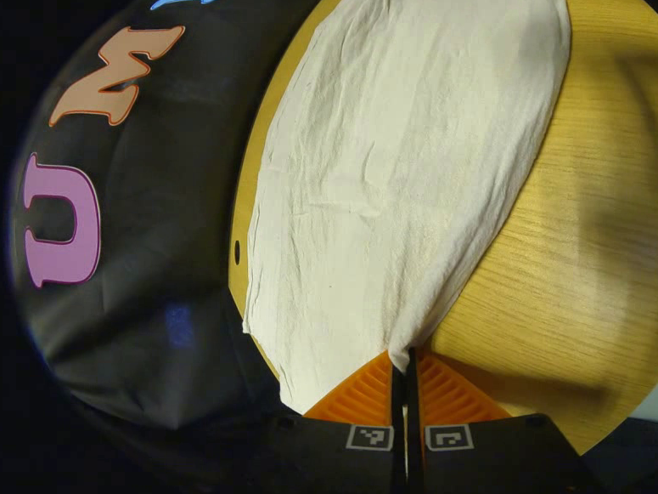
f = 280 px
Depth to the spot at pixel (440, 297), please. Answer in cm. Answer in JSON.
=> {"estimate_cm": 11.6}
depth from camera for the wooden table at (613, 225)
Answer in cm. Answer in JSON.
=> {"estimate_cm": 5.3}
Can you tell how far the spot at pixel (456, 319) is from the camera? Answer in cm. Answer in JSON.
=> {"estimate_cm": 11.4}
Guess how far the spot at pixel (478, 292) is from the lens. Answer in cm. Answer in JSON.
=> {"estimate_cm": 10.4}
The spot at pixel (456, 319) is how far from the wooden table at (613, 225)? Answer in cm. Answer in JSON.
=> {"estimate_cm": 8.5}
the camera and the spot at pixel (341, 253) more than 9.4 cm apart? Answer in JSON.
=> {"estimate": true}
